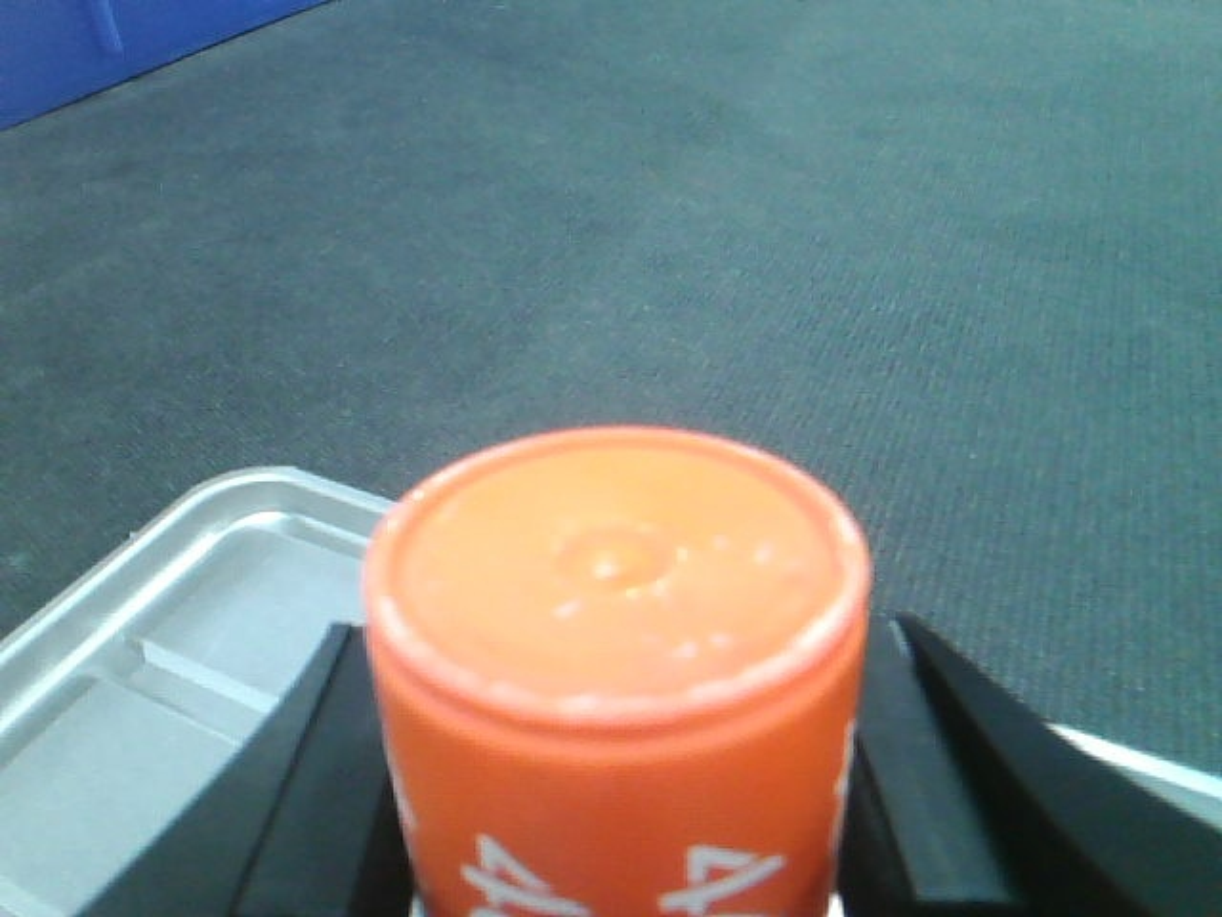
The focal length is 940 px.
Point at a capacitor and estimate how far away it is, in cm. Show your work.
Location: (617, 633)
Endpoints: (373, 671), (862, 671)
Apparent span = 862 − 373 = 489 px
Real span ≈ 3.7 cm
Distance from the camera = focal length × real span ÷ apparent span = 940 × 3.7 ÷ 489 = 7.1 cm
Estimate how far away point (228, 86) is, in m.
0.434
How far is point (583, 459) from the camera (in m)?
0.090
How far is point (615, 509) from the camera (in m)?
0.083
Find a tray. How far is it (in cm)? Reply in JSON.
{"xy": [155, 660], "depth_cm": 17.3}
